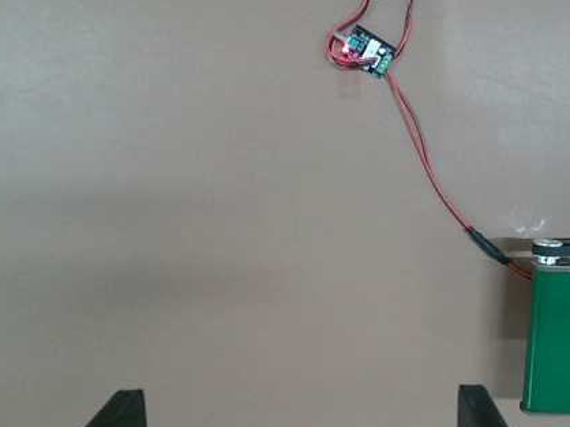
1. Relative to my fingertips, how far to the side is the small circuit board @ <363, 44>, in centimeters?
Right: 3.5 centimetres.
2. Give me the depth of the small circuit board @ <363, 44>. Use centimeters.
54.2 centimetres.
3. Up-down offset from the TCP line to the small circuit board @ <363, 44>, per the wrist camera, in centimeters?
Up: 18.8 centimetres.
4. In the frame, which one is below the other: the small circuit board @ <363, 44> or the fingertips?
The fingertips.
